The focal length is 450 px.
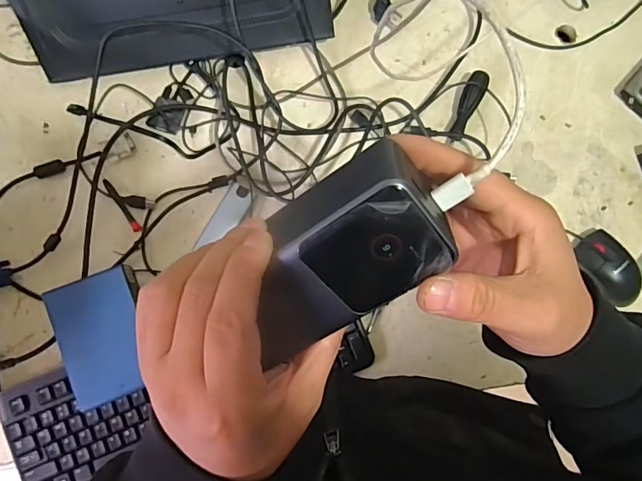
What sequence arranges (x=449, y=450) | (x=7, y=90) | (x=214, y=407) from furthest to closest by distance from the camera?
(x=7, y=90) > (x=449, y=450) > (x=214, y=407)

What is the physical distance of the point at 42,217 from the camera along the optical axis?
606mm

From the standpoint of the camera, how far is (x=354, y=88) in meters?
0.640

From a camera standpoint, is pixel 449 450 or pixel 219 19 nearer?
pixel 449 450

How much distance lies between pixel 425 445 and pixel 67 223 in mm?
504

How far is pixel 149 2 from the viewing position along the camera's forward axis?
0.576 meters

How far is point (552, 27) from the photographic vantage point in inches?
25.69

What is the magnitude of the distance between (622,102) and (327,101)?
16.90 inches

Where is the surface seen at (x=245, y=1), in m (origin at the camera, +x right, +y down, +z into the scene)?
(-0.095, -0.303, 0.581)

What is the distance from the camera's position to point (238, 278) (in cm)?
19.1

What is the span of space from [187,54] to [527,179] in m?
0.500

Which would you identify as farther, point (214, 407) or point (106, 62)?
point (106, 62)

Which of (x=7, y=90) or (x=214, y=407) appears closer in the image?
(x=214, y=407)

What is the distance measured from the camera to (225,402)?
187mm

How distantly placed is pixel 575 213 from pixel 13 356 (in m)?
0.761

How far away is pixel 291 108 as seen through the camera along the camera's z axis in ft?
2.074

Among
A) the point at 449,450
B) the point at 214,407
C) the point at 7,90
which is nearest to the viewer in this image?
the point at 214,407

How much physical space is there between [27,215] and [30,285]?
3.66 inches

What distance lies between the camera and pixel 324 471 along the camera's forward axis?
0.287m

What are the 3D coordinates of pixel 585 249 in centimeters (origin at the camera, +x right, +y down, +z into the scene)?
(36.0, 1.2, 59.9)

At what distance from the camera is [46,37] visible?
0.587 m

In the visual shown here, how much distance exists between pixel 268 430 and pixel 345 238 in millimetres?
96

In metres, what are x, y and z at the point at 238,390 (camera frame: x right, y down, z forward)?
(-0.034, 0.062, 0.189)
